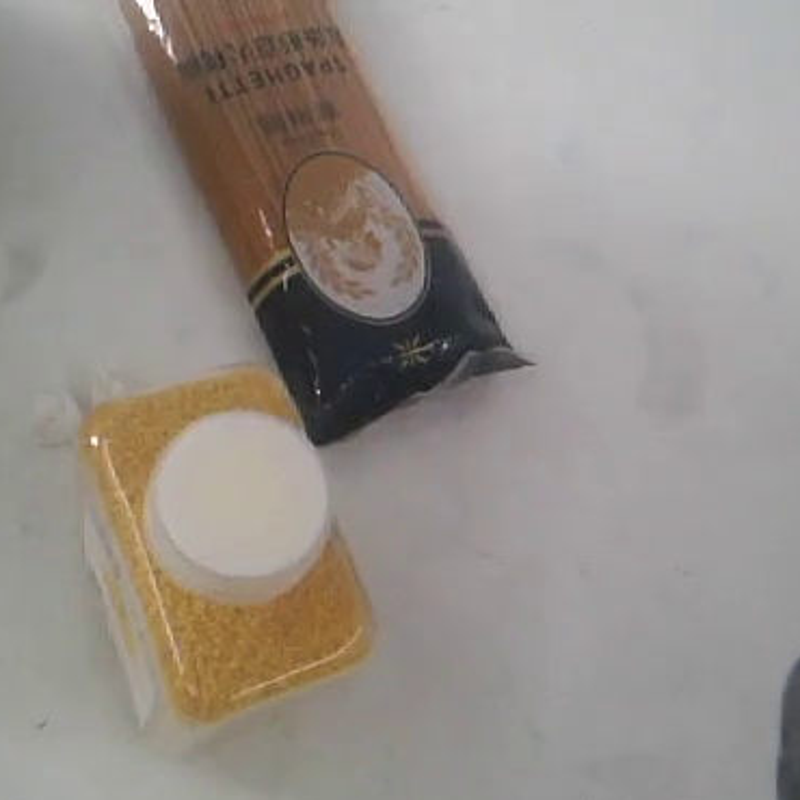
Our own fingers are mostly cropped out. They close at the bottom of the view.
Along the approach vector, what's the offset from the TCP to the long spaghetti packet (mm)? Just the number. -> 316
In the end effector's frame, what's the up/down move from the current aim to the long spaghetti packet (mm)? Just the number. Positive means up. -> +30
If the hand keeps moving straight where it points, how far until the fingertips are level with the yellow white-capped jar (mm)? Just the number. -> 100
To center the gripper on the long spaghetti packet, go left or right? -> left
